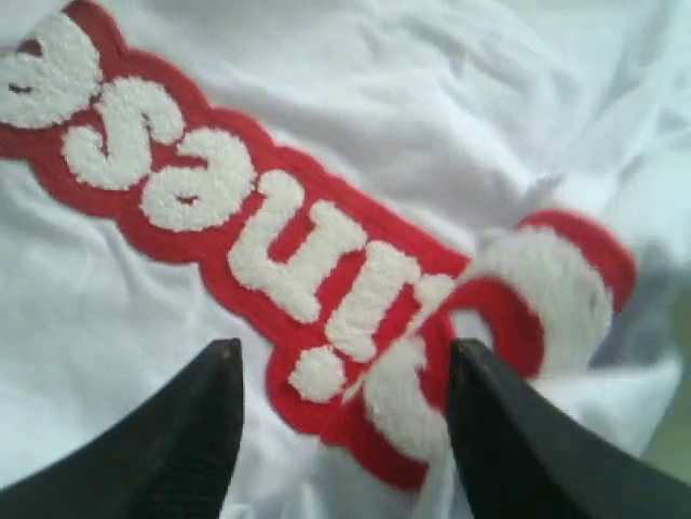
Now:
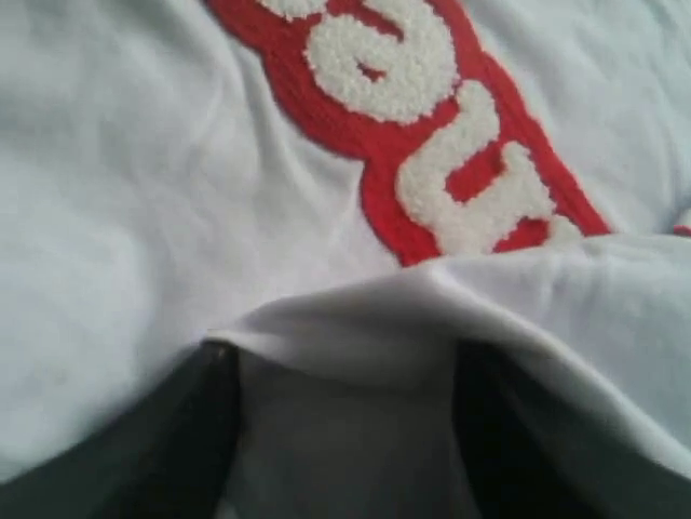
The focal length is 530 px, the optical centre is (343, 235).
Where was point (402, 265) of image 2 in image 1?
[250, 323]
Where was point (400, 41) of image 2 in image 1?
[205, 169]
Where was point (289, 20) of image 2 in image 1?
[126, 189]
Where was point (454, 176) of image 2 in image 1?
[273, 246]
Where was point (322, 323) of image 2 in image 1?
hidden
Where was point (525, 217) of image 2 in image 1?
[342, 254]
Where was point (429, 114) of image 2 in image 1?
[238, 210]
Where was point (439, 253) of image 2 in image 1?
[275, 305]
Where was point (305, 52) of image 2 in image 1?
[140, 205]
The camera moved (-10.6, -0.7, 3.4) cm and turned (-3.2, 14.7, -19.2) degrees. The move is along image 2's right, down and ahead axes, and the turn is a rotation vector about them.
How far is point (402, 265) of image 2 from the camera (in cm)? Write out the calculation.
In image 1: (250, 323)
Lens distortion: small
Without the rotation = (250, 323) rotated by (3.2, -14.7, 19.2) degrees = (82, 237)
Parallax in x = 82 - 402 = -320 px
Pixels from centre = 82 - 343 = -261 px
Depth = (focal length × move right - pixels from centre × move ahead) / parallax = (530 × (-10.6) - (-261) × 3.4) / (-320) = (-5618 - (-887.4)) / (-320) = -4730.6 / (-320) = 14.8 cm
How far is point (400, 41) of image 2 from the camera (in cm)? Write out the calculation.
In image 1: (205, 169)
Lens distortion: small
Without the rotation = (205, 169) rotated by (3.2, -14.7, 19.2) degrees = (86, 60)
Parallax in x = 86 - 400 = -314 px
Pixels from centre = 86 - 343 = -257 px
Depth = (focal length × move right - pixels from centre × move ahead) / parallax = (530 × (-10.6) - (-257) × 3.4) / (-314) = (-5618 - (-873.8)) / (-314) = -4744.2 / (-314) = 15.1 cm
